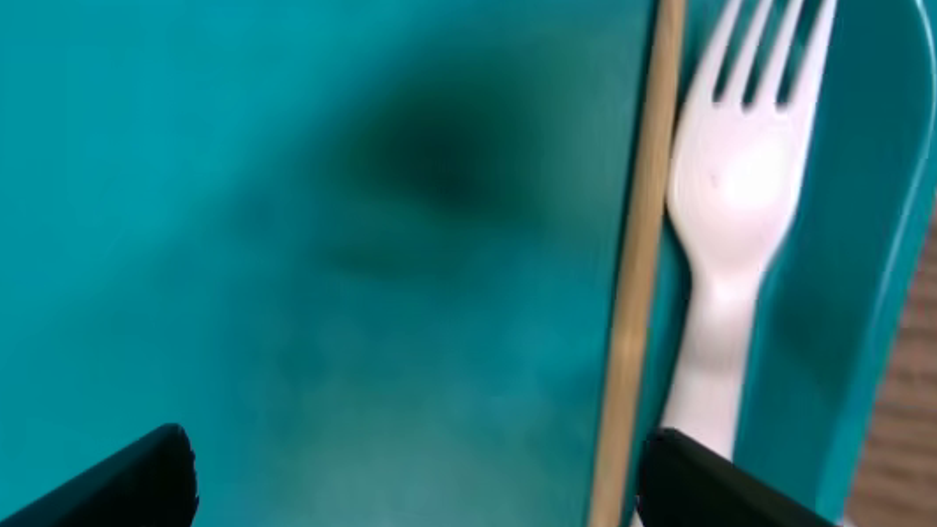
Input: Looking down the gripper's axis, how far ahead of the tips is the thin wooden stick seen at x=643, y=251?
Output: Around 1.5 in forward.
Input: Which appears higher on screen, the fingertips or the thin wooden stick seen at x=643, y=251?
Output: In the 2D image, the thin wooden stick seen at x=643, y=251 appears higher than the fingertips.
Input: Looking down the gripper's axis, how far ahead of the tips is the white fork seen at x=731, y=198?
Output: Around 1.4 in forward.
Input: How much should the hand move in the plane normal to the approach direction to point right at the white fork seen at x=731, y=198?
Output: Move the gripper 2.5 in to the right and 1.3 in up.
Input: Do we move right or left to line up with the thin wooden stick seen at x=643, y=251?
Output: From what I can see, right.
